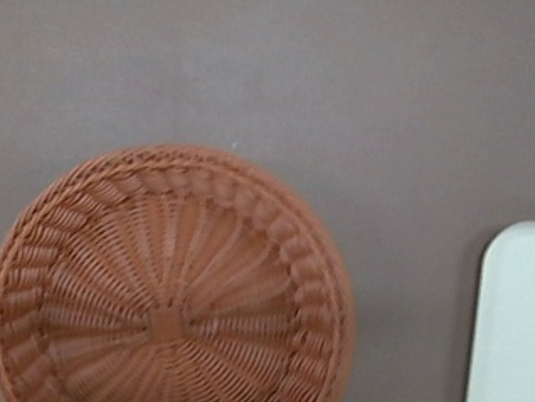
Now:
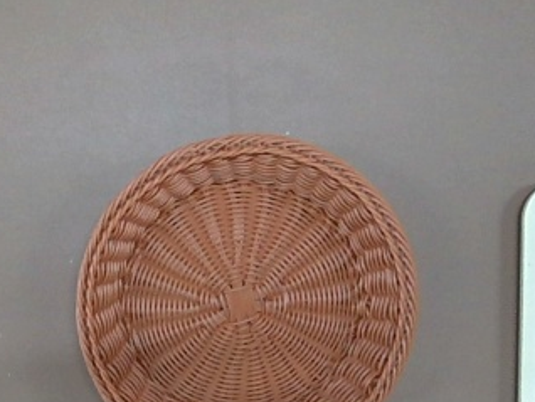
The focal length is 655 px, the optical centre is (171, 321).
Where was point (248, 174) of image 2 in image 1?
[184, 186]
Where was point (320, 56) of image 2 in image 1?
[277, 63]
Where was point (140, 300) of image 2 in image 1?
[59, 310]
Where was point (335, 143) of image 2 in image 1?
[285, 161]
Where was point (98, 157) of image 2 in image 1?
[27, 152]
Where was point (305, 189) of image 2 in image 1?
[246, 208]
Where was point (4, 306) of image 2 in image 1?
out of view
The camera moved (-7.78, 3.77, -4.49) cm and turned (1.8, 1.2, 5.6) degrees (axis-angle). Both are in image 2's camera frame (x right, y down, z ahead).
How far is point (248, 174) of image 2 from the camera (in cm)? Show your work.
In image 1: (184, 186)
Lens distortion: small
Corrected for the turn = (184, 186) rotated by (-1.8, -1.2, -5.6) degrees = (158, 207)
Parallax in x = 158 − 248 = -90 px
Pixels from centre = 158 − 171 = -13 px
Depth = (focal length × move right − pixels from centre × move ahead) / parallax = (655 × (-7.78) − (-13) × (-4.49)) / (-90) = (-5095.9 − 58.37) / (-90) = -5154.27 / (-90) = 57.3 cm
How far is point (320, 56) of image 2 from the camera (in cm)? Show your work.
In image 1: (277, 63)
Lens distortion: small
Corrected for the turn = (277, 63) rotated by (-1.8, -1.2, -5.6) degrees = (238, 79)
Parallax in x = 238 − 320 = -82 px
Pixels from centre = 238 − 171 = 67 px
Depth = (focal length × move right − pixels from centre × move ahead) / parallax = (655 × (-7.78) − 67 × (-4.49)) / (-82) = (-5095.9 − (-300.83)) / (-82) = -4795.07 / (-82) = 58.5 cm
